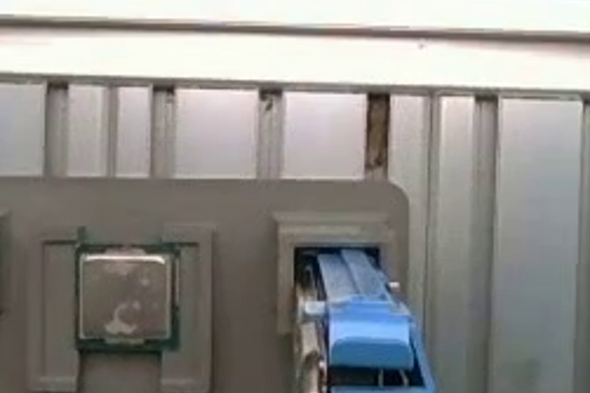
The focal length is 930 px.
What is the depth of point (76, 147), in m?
0.34
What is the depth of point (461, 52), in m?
0.34
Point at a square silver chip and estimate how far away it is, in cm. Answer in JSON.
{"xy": [123, 278], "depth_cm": 32.2}
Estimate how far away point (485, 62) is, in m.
0.34
